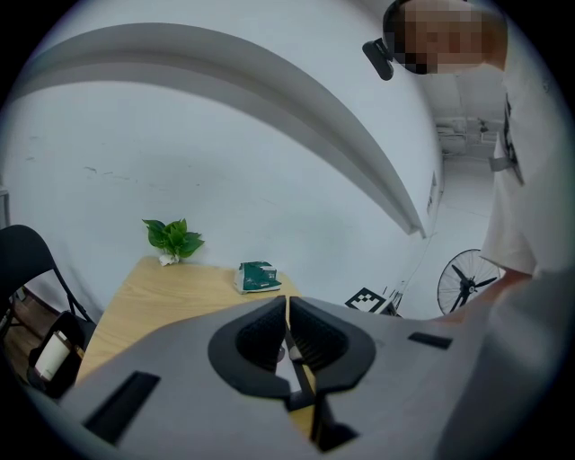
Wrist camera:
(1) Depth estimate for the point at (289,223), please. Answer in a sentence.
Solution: The point at (289,223) appears at a camera distance of 60.5 cm.
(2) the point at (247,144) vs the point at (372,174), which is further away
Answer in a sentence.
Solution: In this photo, of the point at (247,144) and the point at (372,174), the more distant one is the point at (372,174).
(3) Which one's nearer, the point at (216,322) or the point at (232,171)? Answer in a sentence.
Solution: For the point at (216,322) versus the point at (232,171), closer to the camera is the point at (216,322).
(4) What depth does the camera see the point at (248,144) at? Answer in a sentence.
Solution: From the viewpoint of this photo, the point at (248,144) is 43.4 cm away.
